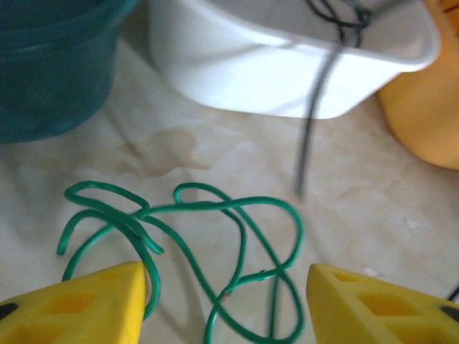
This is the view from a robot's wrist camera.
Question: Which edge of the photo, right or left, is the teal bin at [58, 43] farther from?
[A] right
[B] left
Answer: A

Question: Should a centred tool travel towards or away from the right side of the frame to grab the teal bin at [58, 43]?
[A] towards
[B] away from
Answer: B

